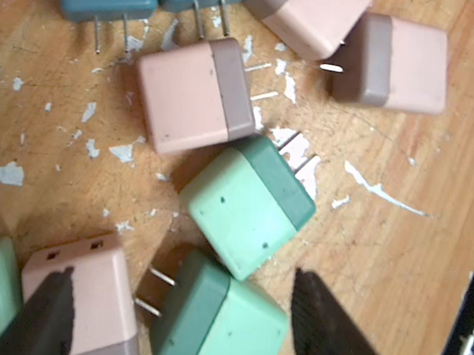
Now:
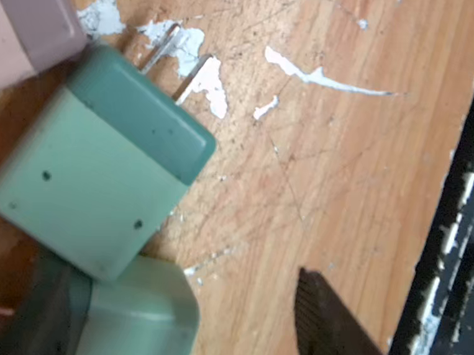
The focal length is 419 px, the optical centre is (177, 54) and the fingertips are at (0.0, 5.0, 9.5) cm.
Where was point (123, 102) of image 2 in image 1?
[270, 169]
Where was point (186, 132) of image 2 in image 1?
[301, 196]
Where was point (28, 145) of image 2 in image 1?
[214, 180]
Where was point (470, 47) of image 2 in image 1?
out of view
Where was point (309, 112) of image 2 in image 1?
[369, 212]
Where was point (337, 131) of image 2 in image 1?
[387, 232]
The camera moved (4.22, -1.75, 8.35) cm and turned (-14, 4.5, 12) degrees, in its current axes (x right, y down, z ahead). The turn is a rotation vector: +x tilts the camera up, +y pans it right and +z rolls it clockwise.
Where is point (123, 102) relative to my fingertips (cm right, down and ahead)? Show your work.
Same point in image 1: (270, 169)
Lens distortion: small
Corrected for the turn = (270, 169) rotated by (14, -4.5, -12) degrees = (244, 46)
Shift in x = 244 - 123 = 121 px
Pixels from centre = 244 - 177 = 67 px
Depth = (focal length · move right - pixels from centre · move ahead) / shift = (419 · 4.22 - 67 · 8.35) / 121 = (1768.18 - 559.45) / 121 = 1208.73 / 121 = 10.0 cm
Right of the camera = (x - centre x) · depth / focal length = (123 - 177) · 10.0 / 419 = -1.3 cm
Down from the camera = (y - centre y) · depth / focal length = (102 - 54) · 10.0 / 419 = 1.1 cm
From the fingertips = (right, down, depth) - fingertips = (-1.3, 1.1, 10.0) - (0.0, 5.0, 9.5) = (-1.3, -3.9, 0.5) cm
Between the fingers? no
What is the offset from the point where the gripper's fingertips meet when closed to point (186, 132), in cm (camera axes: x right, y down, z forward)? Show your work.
Same point in image 1: (301, 196)
Lens distortion: small
Corrected for the turn = (301, 196) rotated by (14, -4.5, -12) degrees = (276, 64)
Shift in x = 276 - 186 = 90 px
Pixels from centre = 276 - 177 = 99 px
Depth = (focal length · move right - pixels from centre · move ahead) / shift = (419 · 4.22 - 99 · 8.35) / 90 = (1768.18 - 826.65) / 90 = 941.53 / 90 = 10.5 cm
Right of the camera ≈ 0.2 cm
Down from the camera ≈ 1.8 cm
From the fingertips = (right, down, depth) - fingertips = (0.2, 1.8, 10.5) - (0.0, 5.0, 9.5) = (0.2, -3.2, 1.0) cm
Between the fingers? no
